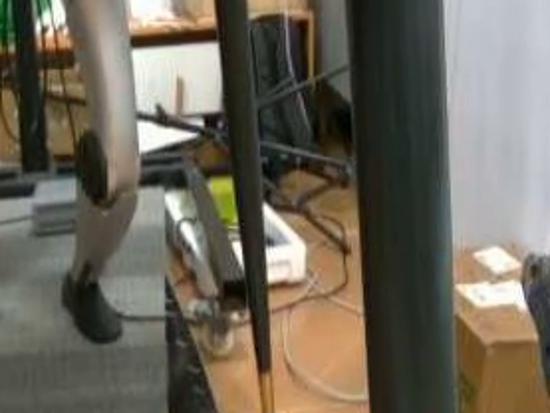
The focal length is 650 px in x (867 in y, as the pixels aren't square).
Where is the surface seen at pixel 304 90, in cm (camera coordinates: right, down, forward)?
(10.2, -31.7, 240.6)

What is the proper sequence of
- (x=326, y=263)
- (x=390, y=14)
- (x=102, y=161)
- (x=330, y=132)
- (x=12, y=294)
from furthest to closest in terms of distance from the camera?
(x=330, y=132) > (x=326, y=263) > (x=12, y=294) > (x=102, y=161) > (x=390, y=14)

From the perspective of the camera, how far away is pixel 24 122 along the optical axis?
183.1 centimetres

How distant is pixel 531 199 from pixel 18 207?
1289mm

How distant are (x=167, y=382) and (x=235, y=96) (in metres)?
0.46

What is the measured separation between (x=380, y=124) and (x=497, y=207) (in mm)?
1124

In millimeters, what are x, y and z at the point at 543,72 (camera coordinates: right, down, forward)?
(467, -175, 1220)

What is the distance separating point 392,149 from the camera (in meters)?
0.32

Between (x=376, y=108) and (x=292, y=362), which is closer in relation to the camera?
(x=376, y=108)

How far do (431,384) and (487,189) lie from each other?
1108 mm

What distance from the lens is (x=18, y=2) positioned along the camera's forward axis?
1705 millimetres

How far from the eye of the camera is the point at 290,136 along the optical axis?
2336mm

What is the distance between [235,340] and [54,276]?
16.71 inches

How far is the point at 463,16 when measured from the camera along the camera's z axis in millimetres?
1471

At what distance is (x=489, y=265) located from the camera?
1.25m

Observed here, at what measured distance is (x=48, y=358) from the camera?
1137 millimetres

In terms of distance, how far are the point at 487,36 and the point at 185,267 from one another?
829mm

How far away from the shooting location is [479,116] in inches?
56.05

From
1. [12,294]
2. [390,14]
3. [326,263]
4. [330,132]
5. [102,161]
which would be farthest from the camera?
[330,132]

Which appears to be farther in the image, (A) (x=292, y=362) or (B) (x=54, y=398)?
(A) (x=292, y=362)

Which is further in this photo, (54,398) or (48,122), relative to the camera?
(48,122)

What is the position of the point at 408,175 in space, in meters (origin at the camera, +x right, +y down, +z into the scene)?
(0.064, -0.011, 0.326)

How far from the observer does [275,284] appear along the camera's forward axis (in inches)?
65.14
